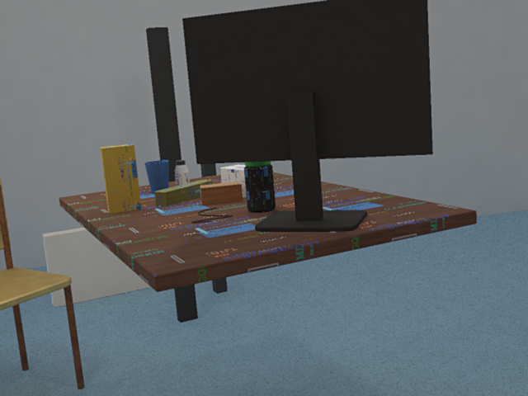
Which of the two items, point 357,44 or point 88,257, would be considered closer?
point 357,44

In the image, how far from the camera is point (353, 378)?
2.461 metres

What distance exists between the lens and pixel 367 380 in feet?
7.976

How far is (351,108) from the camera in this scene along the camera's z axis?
131.0 cm

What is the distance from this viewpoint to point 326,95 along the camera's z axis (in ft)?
4.338

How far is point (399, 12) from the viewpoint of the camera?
1.245 m

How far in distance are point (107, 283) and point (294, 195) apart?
2.604 m

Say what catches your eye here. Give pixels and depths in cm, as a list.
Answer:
- box (120,178): 169.0 cm
- bottle (181,172): 198.6 cm

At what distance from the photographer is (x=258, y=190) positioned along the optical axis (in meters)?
1.529

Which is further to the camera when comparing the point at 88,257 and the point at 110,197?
the point at 88,257

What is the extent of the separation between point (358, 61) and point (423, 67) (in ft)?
0.425

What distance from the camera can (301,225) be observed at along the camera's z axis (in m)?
1.322

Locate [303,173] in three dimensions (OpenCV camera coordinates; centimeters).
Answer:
(8.3, -5.1, 134.2)

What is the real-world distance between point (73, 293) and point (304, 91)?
2.695 metres

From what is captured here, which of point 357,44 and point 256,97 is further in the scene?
point 256,97

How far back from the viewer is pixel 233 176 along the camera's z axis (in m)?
1.794

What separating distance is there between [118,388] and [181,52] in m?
2.619

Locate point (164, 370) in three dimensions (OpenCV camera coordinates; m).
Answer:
(-0.416, 0.723, 2.665)
